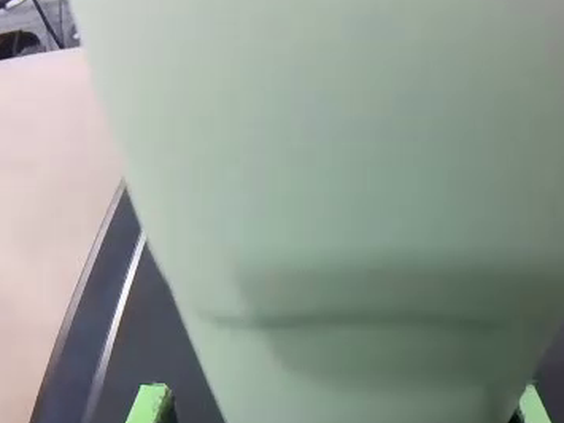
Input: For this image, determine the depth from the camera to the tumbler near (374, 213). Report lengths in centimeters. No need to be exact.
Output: 6 cm.
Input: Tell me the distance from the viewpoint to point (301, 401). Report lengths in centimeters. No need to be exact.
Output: Estimated at 9 cm.
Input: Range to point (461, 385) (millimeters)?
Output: The depth is 83 mm.
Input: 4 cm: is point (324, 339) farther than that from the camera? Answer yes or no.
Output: Yes.
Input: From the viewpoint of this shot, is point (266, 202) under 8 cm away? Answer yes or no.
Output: Yes.
